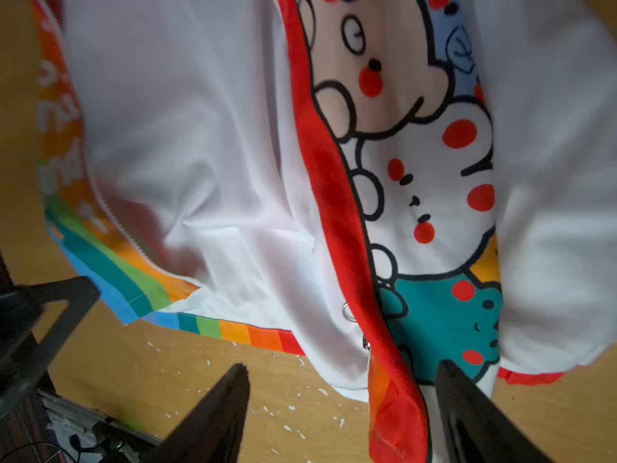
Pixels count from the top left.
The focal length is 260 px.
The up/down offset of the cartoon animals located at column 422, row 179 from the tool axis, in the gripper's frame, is 5 cm up.
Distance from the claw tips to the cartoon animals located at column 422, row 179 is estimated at 9 cm.
